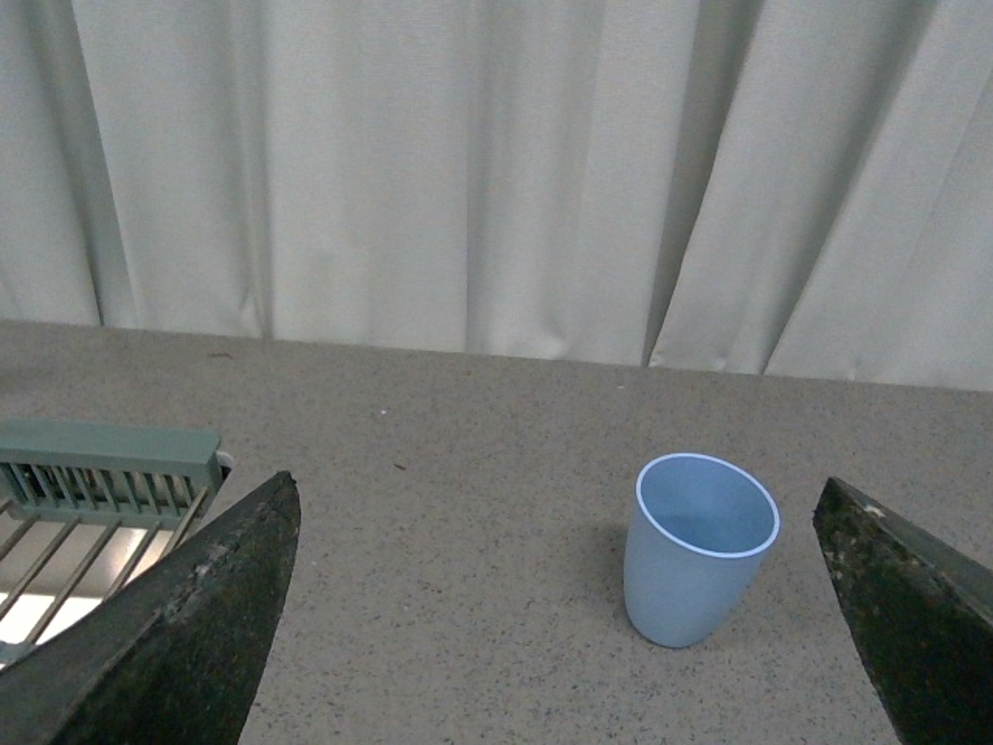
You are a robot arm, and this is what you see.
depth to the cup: 39.3 cm
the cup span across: 7.0 cm
